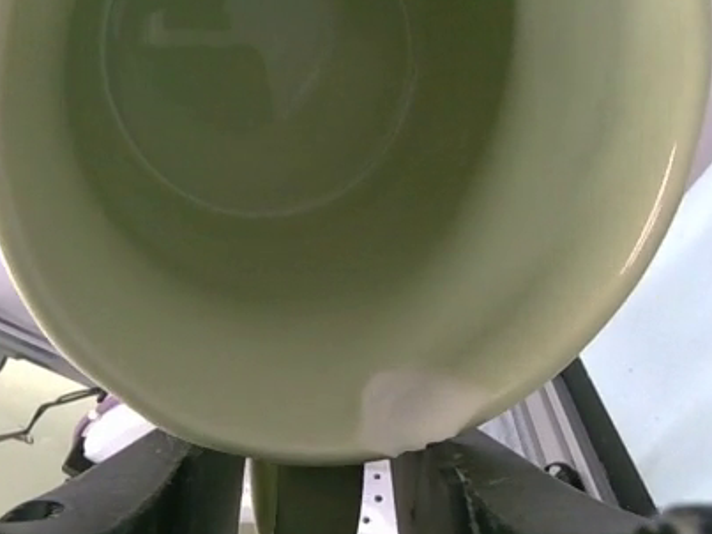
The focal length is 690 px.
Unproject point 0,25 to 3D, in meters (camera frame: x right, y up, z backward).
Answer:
(-0.038, 0.026, -0.072)

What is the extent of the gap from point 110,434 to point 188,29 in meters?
0.415

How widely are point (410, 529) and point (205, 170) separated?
0.083 metres

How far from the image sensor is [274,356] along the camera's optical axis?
115 mm

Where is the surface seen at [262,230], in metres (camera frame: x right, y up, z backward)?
(-0.020, 0.008, -0.147)

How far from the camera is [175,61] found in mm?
140

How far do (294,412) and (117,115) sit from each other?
7.1cm

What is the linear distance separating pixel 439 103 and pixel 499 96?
18mm

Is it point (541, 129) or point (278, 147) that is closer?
point (541, 129)

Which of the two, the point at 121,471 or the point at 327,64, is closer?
the point at 121,471

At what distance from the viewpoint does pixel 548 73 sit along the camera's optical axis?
0.378 ft

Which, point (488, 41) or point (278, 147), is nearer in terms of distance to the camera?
point (488, 41)

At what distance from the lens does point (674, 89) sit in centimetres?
8.8

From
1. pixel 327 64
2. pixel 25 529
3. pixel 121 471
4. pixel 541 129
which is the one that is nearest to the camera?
pixel 25 529

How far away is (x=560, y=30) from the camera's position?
0.110 metres

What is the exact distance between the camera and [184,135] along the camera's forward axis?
144 millimetres

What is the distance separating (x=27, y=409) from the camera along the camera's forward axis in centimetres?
86.8

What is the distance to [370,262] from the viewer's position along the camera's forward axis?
0.135m

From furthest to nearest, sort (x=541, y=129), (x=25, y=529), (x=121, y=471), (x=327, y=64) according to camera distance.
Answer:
(x=327, y=64) > (x=541, y=129) > (x=121, y=471) > (x=25, y=529)

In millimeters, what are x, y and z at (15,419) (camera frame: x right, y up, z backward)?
(-432, -193, -844)

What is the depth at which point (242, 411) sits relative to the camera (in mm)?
99

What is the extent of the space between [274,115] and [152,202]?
33mm

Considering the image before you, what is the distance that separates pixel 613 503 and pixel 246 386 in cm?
53.5
